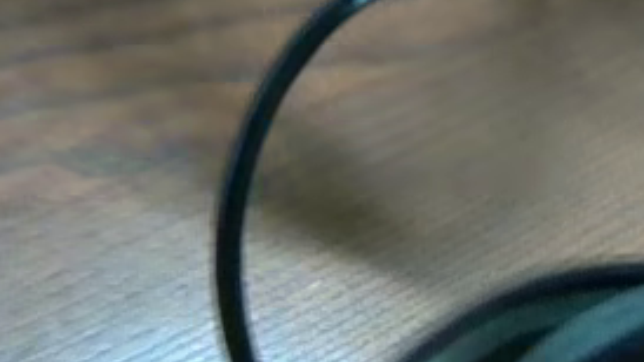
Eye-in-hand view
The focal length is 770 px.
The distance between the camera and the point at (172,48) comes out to 0.24 m.
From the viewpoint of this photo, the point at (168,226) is 0.24 m away.
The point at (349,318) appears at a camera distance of 0.25 m.
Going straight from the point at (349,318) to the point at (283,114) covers 0.07 m.
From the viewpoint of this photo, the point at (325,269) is 0.25 m away.
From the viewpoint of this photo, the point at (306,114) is 0.25 m away.
